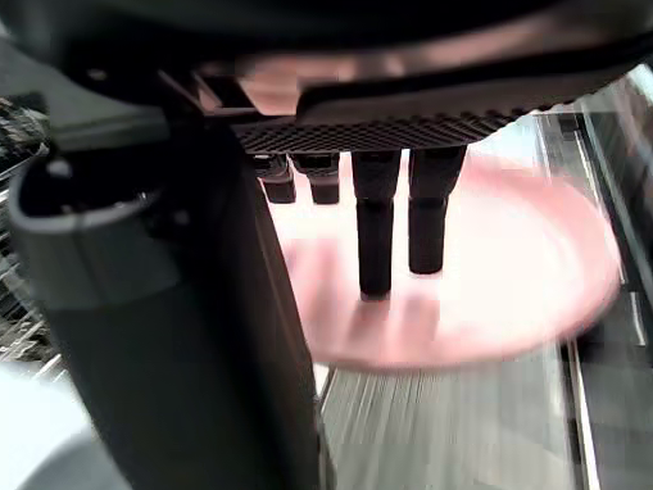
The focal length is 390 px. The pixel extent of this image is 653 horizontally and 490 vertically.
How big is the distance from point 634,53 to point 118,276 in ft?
0.227

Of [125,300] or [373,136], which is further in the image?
[373,136]

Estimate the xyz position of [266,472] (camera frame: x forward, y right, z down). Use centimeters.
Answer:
(6.2, -1.0, 3.7)

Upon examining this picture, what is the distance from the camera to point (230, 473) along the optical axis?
0.059 m

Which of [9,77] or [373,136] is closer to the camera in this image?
[9,77]

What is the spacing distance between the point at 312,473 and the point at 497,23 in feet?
0.260

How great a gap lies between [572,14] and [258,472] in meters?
0.076

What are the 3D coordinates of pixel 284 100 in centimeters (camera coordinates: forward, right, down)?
(5.9, -0.6, -2.1)

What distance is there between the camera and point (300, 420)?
0.224 ft

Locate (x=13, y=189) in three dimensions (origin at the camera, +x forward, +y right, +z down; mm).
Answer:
(44, -35, -6)

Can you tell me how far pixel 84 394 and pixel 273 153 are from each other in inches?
2.31

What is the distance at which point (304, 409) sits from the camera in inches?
2.75

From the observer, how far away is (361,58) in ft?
0.165

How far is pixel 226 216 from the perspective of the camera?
53mm

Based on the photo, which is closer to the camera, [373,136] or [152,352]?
[152,352]

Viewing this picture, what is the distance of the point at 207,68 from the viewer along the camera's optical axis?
0.167 feet

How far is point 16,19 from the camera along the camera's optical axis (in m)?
0.046

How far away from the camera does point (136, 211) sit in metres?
0.046

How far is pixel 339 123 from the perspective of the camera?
68 mm

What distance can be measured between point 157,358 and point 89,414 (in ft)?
0.051
